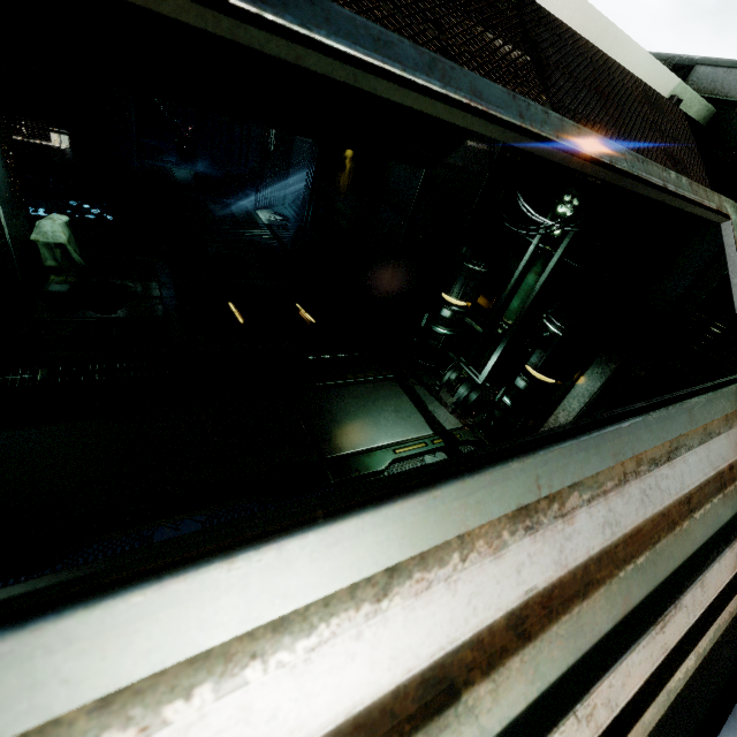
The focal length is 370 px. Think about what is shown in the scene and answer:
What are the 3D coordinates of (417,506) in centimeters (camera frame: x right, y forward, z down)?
(7, 49, 18)

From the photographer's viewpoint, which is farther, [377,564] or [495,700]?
[495,700]

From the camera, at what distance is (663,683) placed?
2.56 feet

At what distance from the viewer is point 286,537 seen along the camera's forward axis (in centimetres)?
40

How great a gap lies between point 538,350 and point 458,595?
517 cm

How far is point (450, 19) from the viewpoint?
169cm

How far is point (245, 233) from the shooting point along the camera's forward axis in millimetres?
12289

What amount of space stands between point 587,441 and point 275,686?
655 millimetres

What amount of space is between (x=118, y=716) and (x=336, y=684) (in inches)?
8.3

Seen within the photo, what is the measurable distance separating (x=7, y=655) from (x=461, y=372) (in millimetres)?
6637

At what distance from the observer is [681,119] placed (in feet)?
11.1

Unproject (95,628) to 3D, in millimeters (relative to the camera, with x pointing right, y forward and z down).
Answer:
(-228, 308, 217)

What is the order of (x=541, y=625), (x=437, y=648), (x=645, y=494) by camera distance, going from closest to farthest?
(x=437, y=648), (x=541, y=625), (x=645, y=494)

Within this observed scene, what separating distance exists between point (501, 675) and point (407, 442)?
17.1ft

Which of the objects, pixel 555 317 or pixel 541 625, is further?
pixel 555 317

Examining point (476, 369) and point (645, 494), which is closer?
point (645, 494)

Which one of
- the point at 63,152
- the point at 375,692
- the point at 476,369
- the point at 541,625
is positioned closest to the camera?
the point at 375,692

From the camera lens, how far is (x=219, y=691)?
351 mm

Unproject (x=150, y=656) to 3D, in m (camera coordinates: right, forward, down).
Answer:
(-0.19, 0.33, 0.25)

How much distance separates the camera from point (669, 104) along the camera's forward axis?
332 centimetres

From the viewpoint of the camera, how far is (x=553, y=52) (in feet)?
7.29

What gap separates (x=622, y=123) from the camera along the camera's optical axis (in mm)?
2533

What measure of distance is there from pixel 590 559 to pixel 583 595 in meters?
0.06
